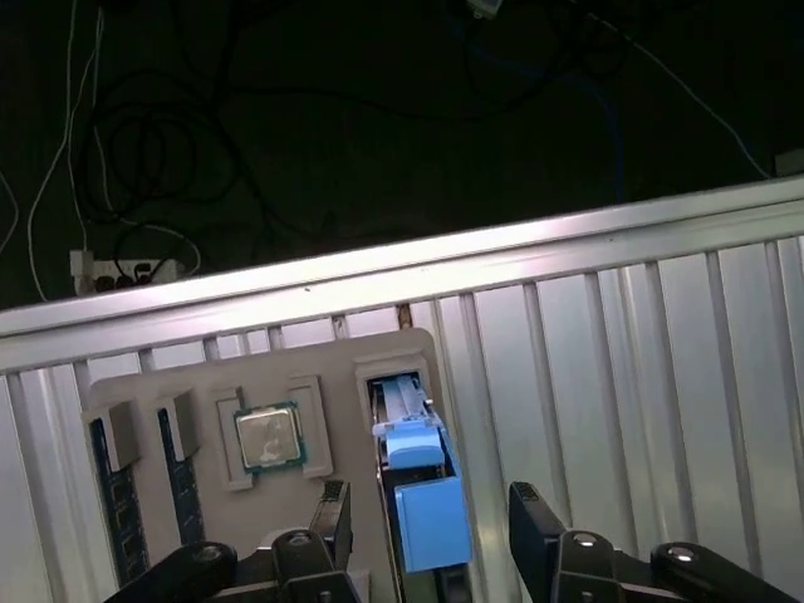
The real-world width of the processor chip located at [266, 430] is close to 3 cm.
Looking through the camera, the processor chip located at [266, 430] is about 28 cm away.
